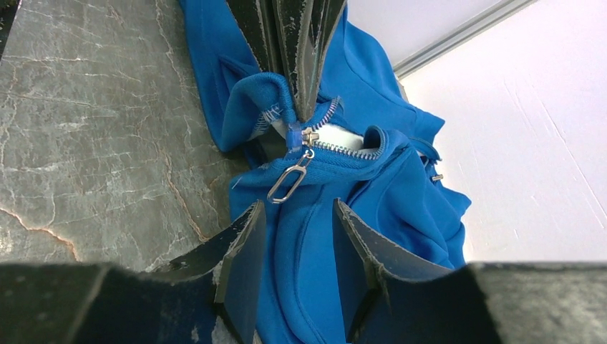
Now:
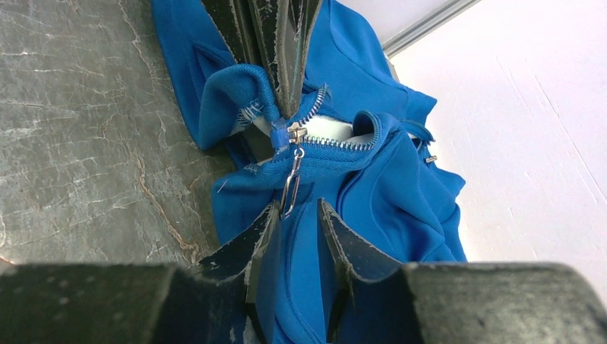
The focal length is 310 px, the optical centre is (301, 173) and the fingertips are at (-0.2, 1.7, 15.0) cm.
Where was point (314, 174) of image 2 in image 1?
[321, 176]
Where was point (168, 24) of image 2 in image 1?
[198, 38]
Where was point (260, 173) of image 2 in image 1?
[271, 167]
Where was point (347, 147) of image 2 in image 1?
[354, 155]
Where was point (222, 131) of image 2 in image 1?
[243, 135]
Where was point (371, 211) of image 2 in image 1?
[377, 222]
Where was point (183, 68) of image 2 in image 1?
[209, 78]
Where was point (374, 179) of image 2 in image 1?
[381, 191]
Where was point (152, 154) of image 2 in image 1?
[178, 153]
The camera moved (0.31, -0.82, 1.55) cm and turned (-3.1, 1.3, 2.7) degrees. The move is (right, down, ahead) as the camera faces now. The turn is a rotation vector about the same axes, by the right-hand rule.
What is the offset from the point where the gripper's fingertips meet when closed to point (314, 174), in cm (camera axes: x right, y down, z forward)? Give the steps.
In image 1: (321, 176)
Lens distortion: small
Corrected for the turn = (321, 176) rotated by (3.1, -1.3, -2.7) degrees = (314, 158)
Shift in y = 158 - 174 = -16 px
Pixels from centre = 158 - 173 = -15 px
Depth = (focal length * move down - pixels from centre * move ahead) / shift = (310 * (-0.82) - (-15) * 1.55) / (-16) = (-254.2 - (-23.25)) / (-16) = -230.95 / (-16) = 14.4 cm
Right of the camera = (x - centre x) * depth / focal length = (314 - 301) * 14.4 / 310 = 0.6 cm
Down from the camera = (y - centre y) * depth / focal length = (174 - 173) * 14.4 / 310 = 0.0 cm
From the fingertips = (right, down, depth) - fingertips = (0.6, 0.0, 14.4) - (-0.2, 1.7, 15.0) = (0.8, -1.7, -0.6) cm
Would closing now pinch that exact spot? maybe
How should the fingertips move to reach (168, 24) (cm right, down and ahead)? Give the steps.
In image 1: (198, 38)
Lens distortion: small
Corrected for the turn = (198, 38) rotated by (3.1, -1.3, -2.7) degrees = (181, 22)
Shift in x = 181 - 168 = 13 px
Pixels from centre = 181 - 301 = -120 px
Depth = (focal length * move right - pixels from centre * move ahead) / shift = (310 * 0.31 - (-120) * 1.55) / 13 = (96.1 - (-186)) / 13 = 282.1 / 13 = 21.7 cm
Right of the camera = (x - centre x) * depth / focal length = (168 - 301) * 21.7 / 310 = -9.3 cm
Down from the camera = (y - centre y) * depth / focal length = (24 - 173) * 21.7 / 310 = -10.4 cm
From the fingertips = (right, down, depth) - fingertips = (-9.3, -10.4, 21.7) - (-0.2, 1.7, 15.0) = (-9.1, -12.1, 6.7) cm
Would closing now pinch that exact spot? no
